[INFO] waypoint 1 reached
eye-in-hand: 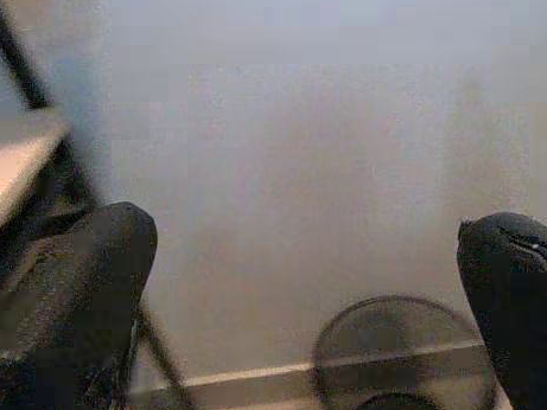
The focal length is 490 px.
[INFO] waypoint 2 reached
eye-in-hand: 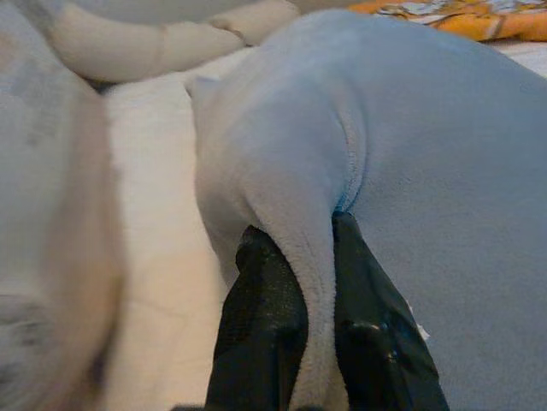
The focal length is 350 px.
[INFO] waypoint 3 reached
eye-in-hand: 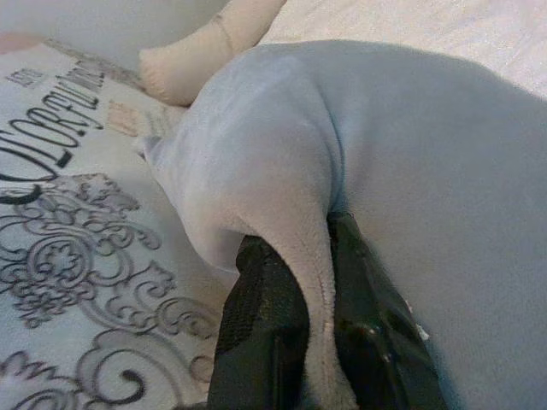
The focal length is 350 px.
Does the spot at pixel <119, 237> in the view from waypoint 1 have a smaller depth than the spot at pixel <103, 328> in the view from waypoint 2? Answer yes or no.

Yes

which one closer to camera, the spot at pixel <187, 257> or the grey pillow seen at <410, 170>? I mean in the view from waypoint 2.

The grey pillow seen at <410, 170>

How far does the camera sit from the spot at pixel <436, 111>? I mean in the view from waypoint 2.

Roughly 12.6 centimeters

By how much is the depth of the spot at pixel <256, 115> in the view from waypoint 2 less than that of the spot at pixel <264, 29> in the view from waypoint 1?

43.9 centimeters

